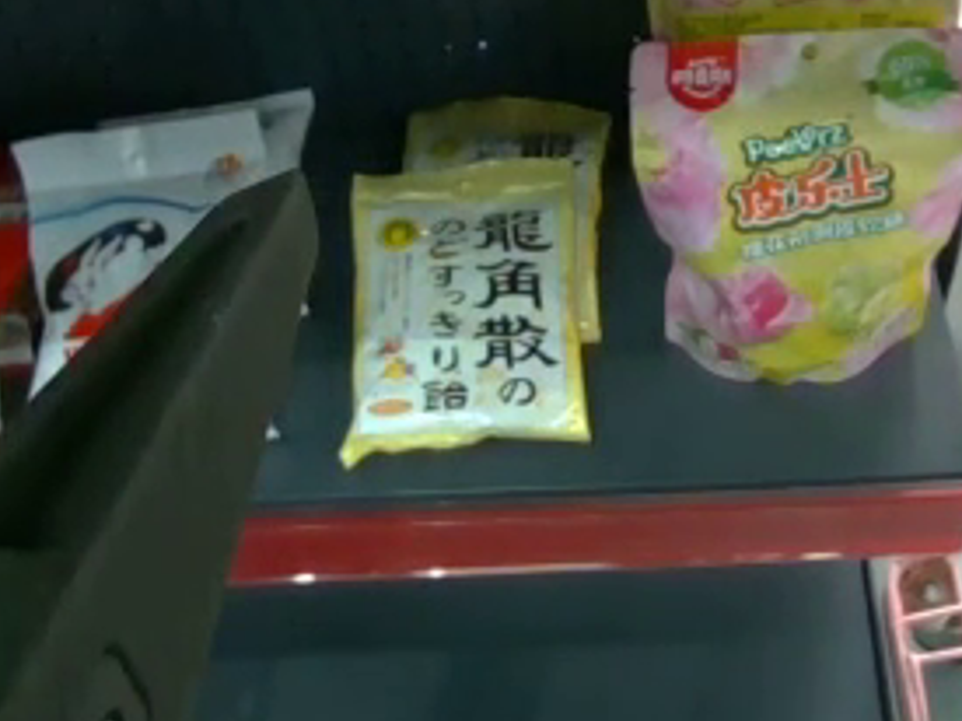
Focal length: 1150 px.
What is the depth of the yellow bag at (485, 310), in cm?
64.1
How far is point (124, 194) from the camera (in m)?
0.659
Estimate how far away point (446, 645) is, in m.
0.945
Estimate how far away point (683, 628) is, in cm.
96.0
